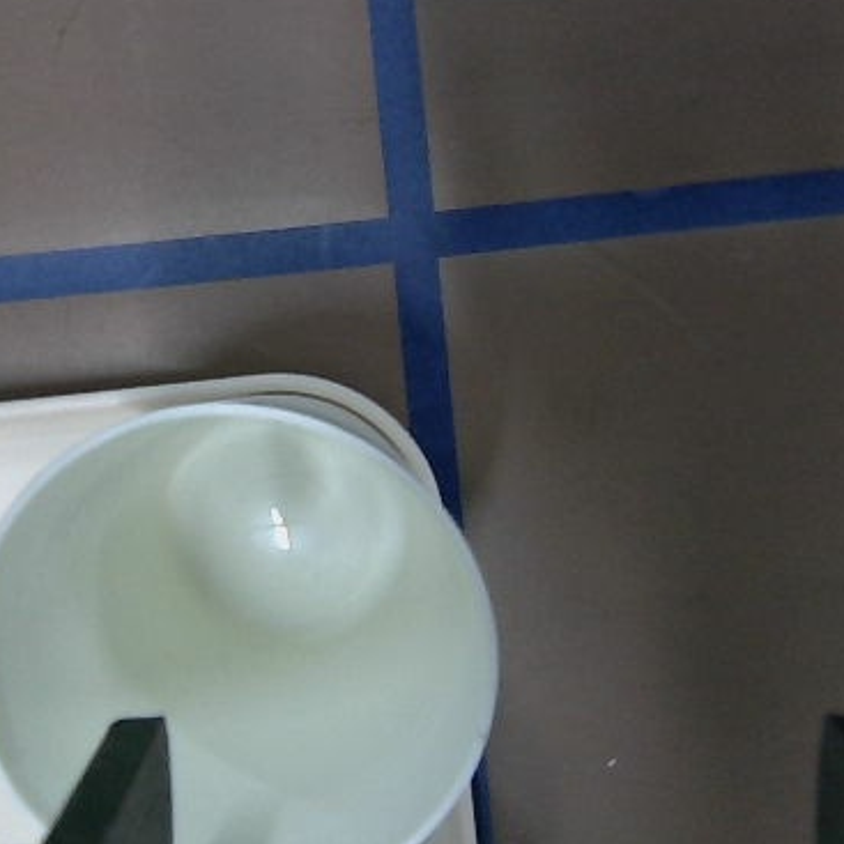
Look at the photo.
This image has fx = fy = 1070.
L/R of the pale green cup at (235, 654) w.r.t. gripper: left
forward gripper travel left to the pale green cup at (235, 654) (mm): 71
